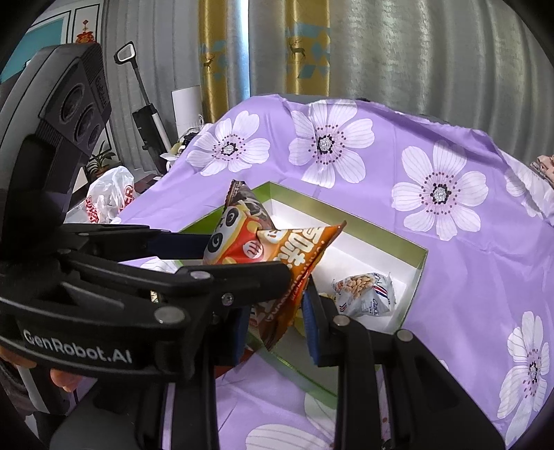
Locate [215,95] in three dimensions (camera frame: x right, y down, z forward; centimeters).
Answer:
(-34.6, -73.0, 98.7)

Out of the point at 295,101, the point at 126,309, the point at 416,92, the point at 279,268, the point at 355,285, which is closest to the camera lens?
the point at 126,309

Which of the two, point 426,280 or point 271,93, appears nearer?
point 426,280

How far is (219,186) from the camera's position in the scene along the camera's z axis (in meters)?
0.472

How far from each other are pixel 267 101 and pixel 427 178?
0.476m

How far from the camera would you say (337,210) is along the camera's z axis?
28.4 centimetres

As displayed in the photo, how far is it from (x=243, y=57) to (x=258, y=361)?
1.134 metres

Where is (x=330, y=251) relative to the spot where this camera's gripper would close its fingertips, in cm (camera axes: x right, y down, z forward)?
(7.8, 0.2, 18.4)

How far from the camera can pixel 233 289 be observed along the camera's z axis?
71 millimetres

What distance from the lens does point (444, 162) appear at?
0.348 meters

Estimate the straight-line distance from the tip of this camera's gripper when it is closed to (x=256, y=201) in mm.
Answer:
54

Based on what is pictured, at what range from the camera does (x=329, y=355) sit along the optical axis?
6.2 centimetres

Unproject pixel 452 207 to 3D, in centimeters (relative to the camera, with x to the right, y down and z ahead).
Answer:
(38.2, -4.0, 34.8)

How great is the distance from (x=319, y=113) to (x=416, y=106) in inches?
20.48

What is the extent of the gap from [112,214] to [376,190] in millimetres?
884

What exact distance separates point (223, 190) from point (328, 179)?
254 millimetres

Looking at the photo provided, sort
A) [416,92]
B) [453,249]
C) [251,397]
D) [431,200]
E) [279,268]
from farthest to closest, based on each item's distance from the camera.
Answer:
[416,92], [431,200], [453,249], [251,397], [279,268]

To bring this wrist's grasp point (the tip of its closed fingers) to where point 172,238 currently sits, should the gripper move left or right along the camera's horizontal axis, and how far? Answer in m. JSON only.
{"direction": "left", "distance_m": 0.070}

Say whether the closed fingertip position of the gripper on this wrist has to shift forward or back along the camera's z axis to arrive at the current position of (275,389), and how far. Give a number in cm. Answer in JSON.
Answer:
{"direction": "forward", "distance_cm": 3.6}

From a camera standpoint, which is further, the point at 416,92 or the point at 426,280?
the point at 416,92

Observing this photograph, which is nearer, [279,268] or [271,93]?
[279,268]

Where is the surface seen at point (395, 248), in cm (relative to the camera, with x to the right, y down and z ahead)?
(15.2, 2.9, 24.4)

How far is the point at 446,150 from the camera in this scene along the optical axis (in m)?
0.341

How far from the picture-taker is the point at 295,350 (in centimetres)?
20.1

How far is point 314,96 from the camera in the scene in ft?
1.805

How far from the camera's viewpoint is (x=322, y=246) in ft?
0.321
